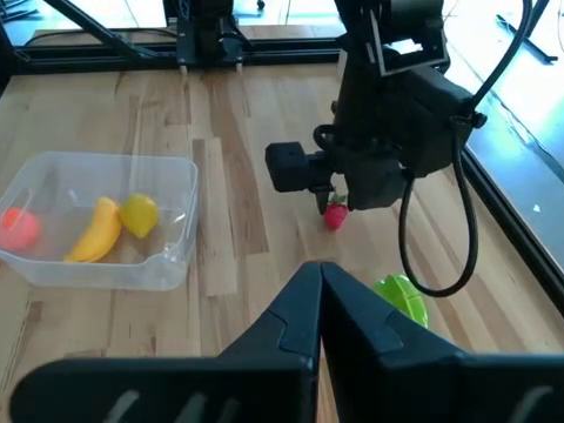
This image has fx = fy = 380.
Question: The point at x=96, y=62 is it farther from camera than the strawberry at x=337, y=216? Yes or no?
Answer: Yes.

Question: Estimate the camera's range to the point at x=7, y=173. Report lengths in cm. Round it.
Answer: It's about 52cm away.

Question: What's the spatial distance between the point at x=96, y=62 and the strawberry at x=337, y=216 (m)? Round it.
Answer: I'd say 0.53m.

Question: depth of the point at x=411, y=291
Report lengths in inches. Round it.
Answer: Its depth is about 16in.

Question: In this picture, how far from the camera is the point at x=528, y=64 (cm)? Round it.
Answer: Roughly 274cm.

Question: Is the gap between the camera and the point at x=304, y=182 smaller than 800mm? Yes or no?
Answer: Yes.

